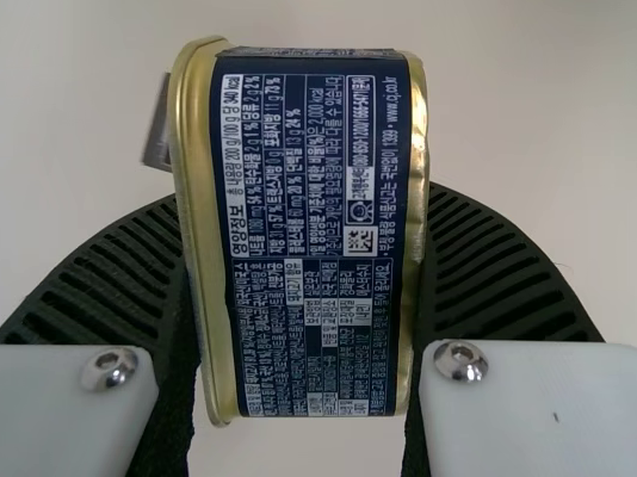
Question: What's the actual width across the label? Use cm. Roughly is fine. Digits only.
Answer: 4

Question: What is the longest dimension of the label? Use cm. Roughly is fine. Digits only.
Answer: 8

